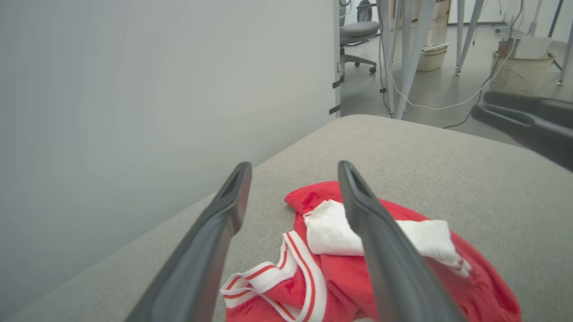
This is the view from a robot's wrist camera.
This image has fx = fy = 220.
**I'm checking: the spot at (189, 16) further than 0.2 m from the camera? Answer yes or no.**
Yes

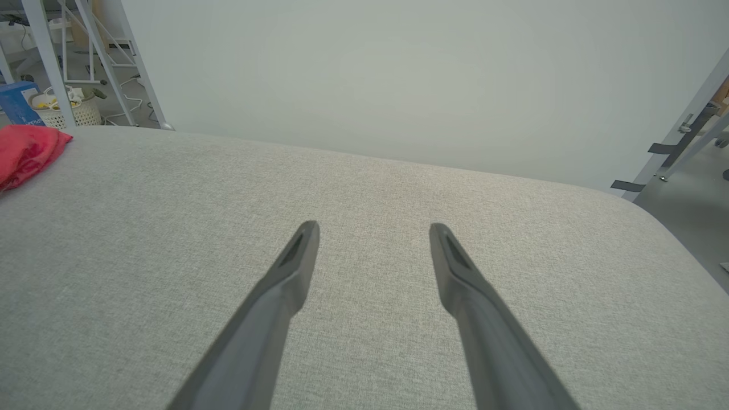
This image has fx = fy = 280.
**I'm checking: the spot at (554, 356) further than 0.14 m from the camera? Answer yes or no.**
Yes

